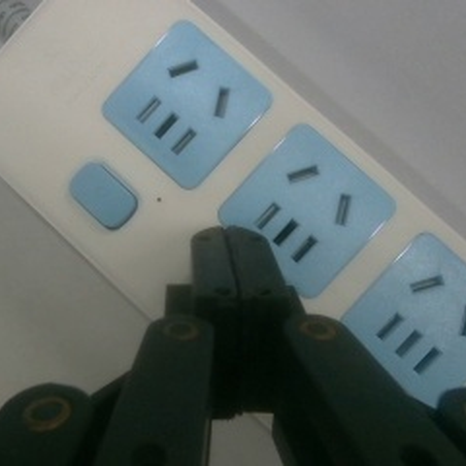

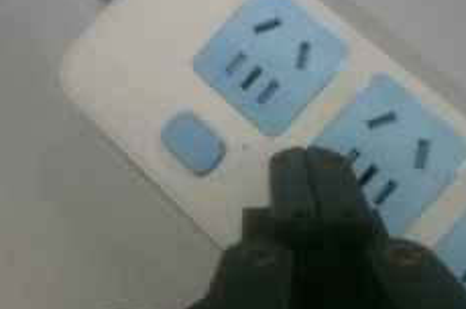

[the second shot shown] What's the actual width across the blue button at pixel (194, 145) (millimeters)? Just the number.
12

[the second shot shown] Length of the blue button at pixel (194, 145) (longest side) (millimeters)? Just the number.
18

